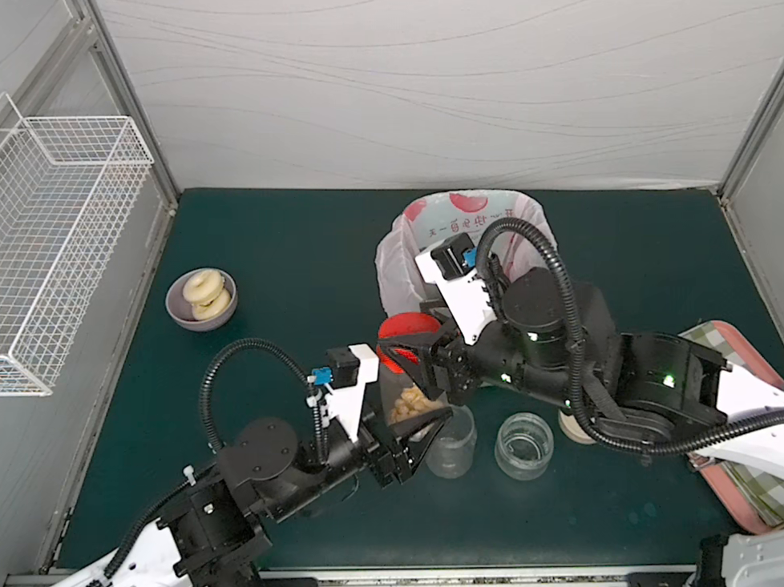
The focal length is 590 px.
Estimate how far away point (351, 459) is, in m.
0.595
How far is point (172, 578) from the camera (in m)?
0.510
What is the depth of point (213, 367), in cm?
50.0
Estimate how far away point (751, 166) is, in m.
1.199
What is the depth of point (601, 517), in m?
0.828
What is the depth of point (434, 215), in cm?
87.5
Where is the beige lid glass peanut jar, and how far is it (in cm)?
(524, 444), 89.3 cm
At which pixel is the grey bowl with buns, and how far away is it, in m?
(202, 299), 0.983 m
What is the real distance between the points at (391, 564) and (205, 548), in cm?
34.8
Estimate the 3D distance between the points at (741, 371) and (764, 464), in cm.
6.7
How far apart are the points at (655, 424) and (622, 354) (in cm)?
6.3
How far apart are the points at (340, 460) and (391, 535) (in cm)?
32.7
